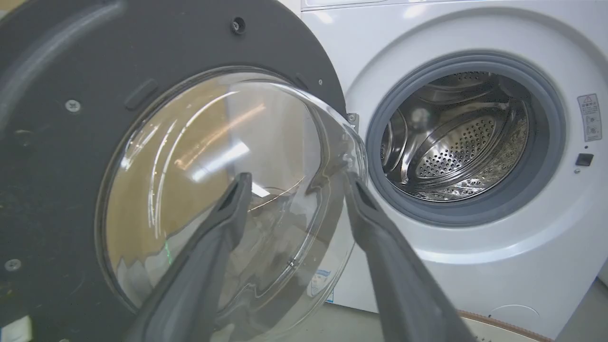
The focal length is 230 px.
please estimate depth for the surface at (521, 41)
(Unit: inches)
13 inches from the camera.
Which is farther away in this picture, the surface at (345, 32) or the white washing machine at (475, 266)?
It's the white washing machine at (475, 266).
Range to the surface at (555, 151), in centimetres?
Its depth is about 38 centimetres.
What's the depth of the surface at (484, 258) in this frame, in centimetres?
47 centimetres.
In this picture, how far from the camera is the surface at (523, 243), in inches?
The surface at (523, 243) sits about 17 inches away.
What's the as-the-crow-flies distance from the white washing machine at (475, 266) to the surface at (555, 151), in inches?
Looks like 11 inches.
